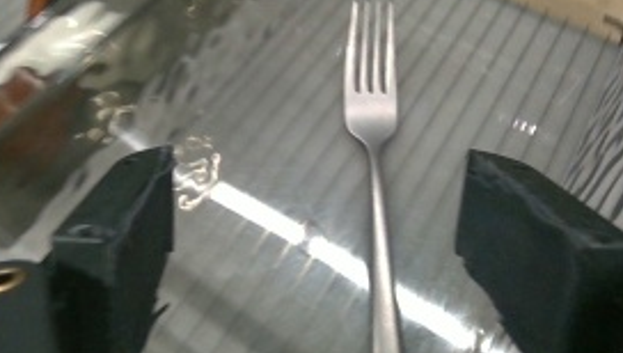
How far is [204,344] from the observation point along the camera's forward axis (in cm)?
18.1

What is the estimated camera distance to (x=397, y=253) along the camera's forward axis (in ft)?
0.654

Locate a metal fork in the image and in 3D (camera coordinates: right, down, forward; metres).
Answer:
[372,111], at (0.026, -0.029, 0.224)

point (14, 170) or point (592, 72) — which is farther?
point (592, 72)

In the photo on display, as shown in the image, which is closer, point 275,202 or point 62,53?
point 62,53

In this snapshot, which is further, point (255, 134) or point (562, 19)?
point (562, 19)

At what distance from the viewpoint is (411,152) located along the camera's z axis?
219 mm

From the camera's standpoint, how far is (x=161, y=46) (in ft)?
0.683

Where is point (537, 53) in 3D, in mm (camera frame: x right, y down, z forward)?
(108, -59, 245)

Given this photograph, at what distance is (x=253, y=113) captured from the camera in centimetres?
22.4

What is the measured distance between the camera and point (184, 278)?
0.625 feet

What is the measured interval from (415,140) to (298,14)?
0.295 feet

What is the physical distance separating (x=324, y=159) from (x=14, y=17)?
18.3 centimetres

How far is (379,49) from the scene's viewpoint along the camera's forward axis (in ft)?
0.795

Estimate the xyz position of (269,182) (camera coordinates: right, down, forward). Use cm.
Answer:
(-1.8, 0.2, 21.0)

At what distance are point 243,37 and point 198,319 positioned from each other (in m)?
0.133

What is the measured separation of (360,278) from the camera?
0.636 ft

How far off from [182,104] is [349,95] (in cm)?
7.6
